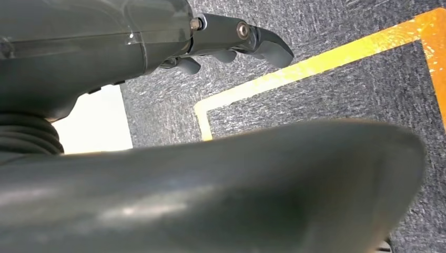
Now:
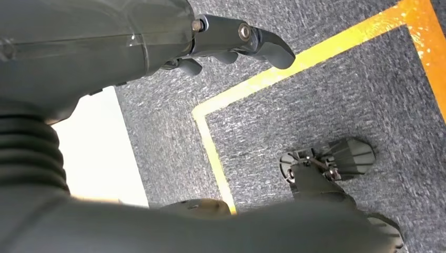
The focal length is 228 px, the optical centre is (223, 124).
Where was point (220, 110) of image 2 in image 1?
[222, 108]
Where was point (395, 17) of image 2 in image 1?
[410, 32]
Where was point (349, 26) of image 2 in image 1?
[362, 36]
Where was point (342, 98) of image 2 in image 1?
[347, 109]
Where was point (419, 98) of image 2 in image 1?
[426, 117]
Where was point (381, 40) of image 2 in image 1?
[393, 54]
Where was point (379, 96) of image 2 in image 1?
[385, 110]
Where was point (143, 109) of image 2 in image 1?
[144, 99]
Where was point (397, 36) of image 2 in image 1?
[410, 51]
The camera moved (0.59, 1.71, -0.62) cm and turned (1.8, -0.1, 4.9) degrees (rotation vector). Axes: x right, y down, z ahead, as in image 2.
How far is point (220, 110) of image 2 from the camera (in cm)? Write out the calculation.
Same point in image 1: (222, 108)
Lens distortion: small
Without the rotation = (222, 108) rotated by (-1.8, 0.1, -4.9) degrees = (221, 115)
Parallax in y = 115 - 110 = 5 px, too small to triangulate
Estimated depth: about 76.7 cm
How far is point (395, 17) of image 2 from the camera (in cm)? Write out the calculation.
Same point in image 1: (410, 32)
Lens distortion: small
Without the rotation = (410, 32) rotated by (-1.8, 0.1, -4.9) degrees = (400, 25)
Parallax in y = 25 - 17 = 8 px, too small to triangulate
Estimated depth: about 45.7 cm
